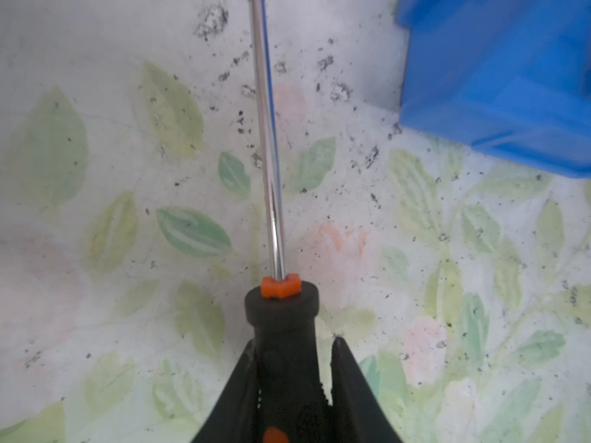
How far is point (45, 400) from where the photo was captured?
0.112m

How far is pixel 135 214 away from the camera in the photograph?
4.52 inches

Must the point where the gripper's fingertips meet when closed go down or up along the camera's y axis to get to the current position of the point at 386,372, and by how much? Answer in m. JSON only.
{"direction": "down", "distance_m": 0.033}

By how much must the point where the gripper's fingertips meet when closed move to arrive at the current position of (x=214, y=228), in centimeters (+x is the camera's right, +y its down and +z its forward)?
(-4.0, -4.5, 2.7)

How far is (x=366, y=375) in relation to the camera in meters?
0.144

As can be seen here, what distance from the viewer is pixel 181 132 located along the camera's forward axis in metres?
0.117

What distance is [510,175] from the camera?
156mm

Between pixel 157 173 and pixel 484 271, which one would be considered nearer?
pixel 157 173

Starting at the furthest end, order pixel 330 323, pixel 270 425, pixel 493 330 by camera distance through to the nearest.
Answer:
1. pixel 493 330
2. pixel 330 323
3. pixel 270 425

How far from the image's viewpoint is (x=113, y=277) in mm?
115

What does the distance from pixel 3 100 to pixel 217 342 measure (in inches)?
5.26

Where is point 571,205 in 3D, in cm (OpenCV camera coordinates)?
(18.9, -1.0, 16.8)

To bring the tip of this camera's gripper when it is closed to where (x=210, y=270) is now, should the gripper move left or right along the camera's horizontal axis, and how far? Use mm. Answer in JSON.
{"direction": "left", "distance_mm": 42}

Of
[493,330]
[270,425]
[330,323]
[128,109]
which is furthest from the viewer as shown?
[493,330]

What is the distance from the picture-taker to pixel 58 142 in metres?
0.107

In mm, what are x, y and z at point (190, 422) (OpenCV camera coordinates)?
(-52, 92, 126)

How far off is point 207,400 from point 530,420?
213mm

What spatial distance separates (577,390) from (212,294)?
0.854ft

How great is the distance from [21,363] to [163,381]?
5.8 centimetres

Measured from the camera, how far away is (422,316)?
0.489 feet

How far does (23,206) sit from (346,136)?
150 mm

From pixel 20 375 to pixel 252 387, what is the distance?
0.116 m

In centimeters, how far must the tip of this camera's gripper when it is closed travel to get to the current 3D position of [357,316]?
5.7

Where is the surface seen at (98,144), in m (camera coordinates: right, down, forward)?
(-0.087, -0.032, 0.110)

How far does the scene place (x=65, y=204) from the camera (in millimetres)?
109

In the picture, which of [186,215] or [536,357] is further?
[536,357]

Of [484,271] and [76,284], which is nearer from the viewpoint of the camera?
[76,284]
